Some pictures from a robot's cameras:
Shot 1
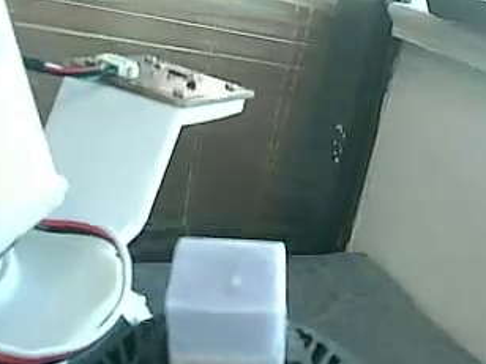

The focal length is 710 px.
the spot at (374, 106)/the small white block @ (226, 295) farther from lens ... The spot at (374, 106).
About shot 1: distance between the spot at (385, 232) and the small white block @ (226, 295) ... 66cm.
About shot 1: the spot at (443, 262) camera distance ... 67cm.
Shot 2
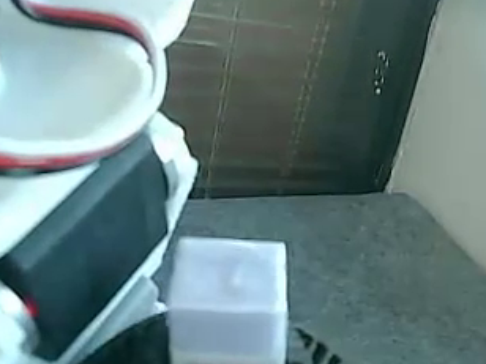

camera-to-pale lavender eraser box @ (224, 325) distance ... 11cm.
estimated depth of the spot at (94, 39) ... 12cm.
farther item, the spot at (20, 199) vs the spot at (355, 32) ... The spot at (355, 32).
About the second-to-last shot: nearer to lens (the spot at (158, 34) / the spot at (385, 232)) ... The spot at (158, 34).
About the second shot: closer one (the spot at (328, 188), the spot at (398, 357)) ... The spot at (398, 357).
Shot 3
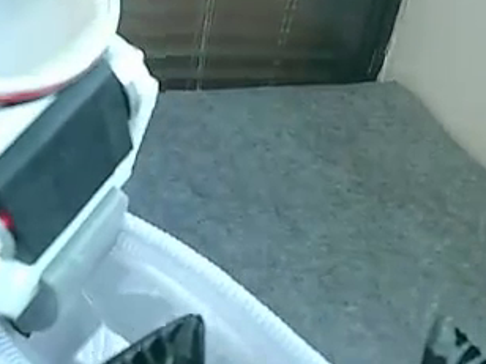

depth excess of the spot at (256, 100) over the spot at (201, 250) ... 21cm.
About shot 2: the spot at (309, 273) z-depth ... 56cm.
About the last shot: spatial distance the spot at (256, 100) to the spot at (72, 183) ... 54cm.
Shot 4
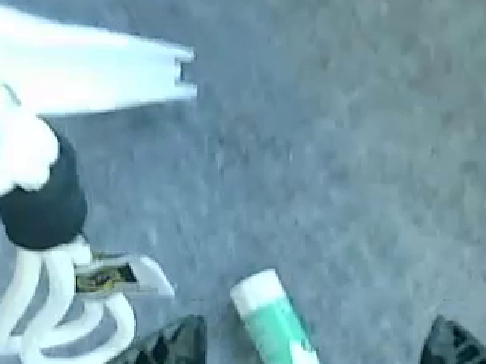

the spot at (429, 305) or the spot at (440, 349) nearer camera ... The spot at (440, 349).
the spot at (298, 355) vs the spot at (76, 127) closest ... The spot at (298, 355).
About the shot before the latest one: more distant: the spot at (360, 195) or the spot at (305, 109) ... The spot at (305, 109).
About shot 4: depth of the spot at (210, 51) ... 33cm.
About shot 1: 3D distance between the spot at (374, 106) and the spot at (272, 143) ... 12cm.
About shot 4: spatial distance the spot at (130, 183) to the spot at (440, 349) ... 20cm.
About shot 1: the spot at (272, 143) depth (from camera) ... 73cm.
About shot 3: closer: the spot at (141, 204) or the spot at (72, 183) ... The spot at (72, 183).
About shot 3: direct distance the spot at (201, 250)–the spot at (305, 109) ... 26cm.
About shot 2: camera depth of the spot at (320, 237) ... 63cm.
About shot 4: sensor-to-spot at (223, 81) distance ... 32cm.
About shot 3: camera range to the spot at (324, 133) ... 63cm.
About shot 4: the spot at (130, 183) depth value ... 30cm.
